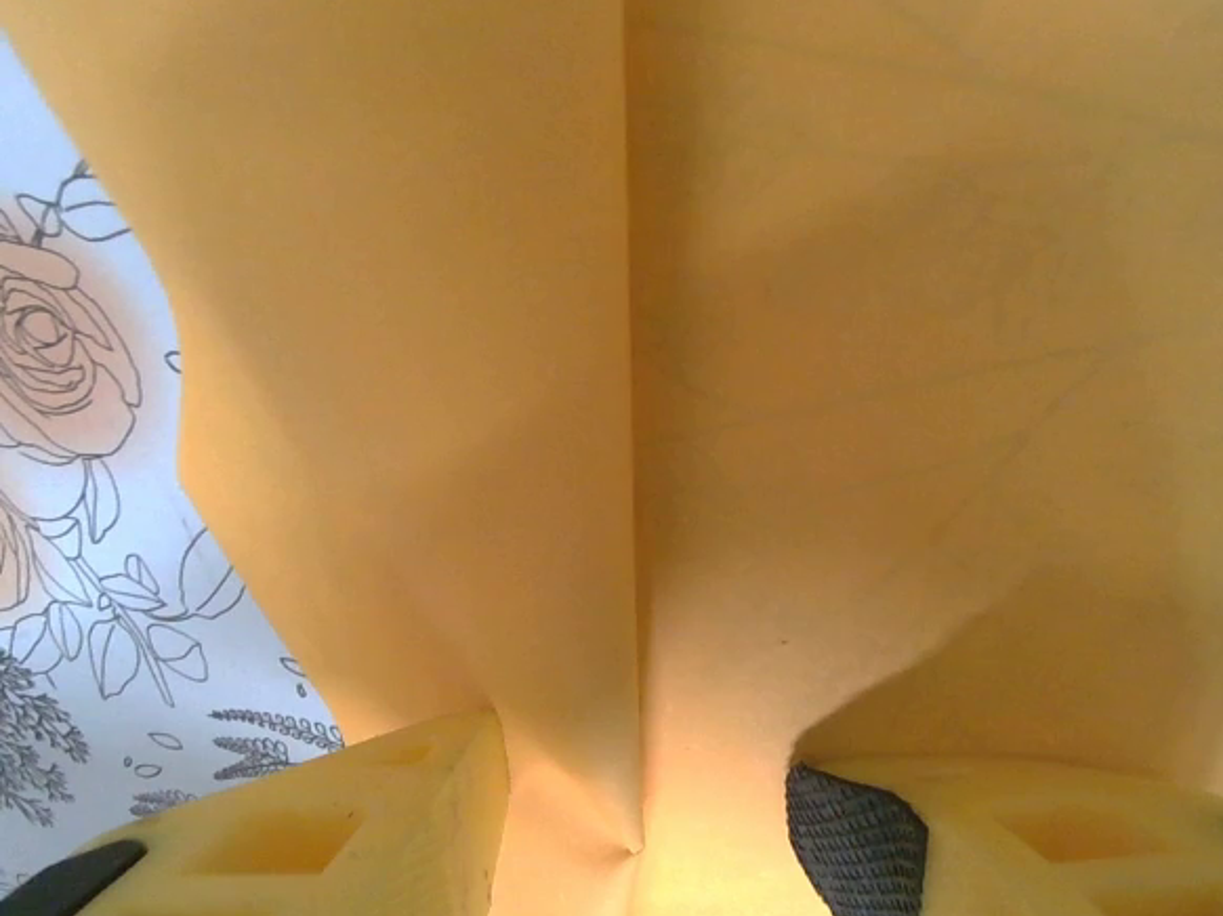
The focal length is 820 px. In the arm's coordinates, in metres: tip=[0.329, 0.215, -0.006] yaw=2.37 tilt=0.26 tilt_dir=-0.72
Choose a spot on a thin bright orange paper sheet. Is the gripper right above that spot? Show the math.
Thin bright orange paper sheet: pixel (749, 345)
Spot straight below the gripper: (689, 742)
Offset right in the image ≈ 0.007 m
Offset up in the image ≈ 0.050 m
Image right, in the arm's axes = (cos(yaw), sin(yaw)) = (cos(2.37), sin(2.37)) = (-0.717, 0.697)
Image up, in the arm's axes = (-sin(yaw), cos(yaw)) = (-0.697, -0.717)
Move = offset right × image right + offset up × image up = 0.007 × (-0.717, 0.697) + 0.050 × (-0.697, -0.717) = (-0.040, -0.031) m
Goal = tip + move = (0.329, 0.215) + (-0.040, -0.031) = (0.289, 0.184) m
Distance to move = √((-0.040)² + (-0.031)²) = 0.051 m
Lined up (within 0.02 m)? 0.051 ≥ 0.02, so no
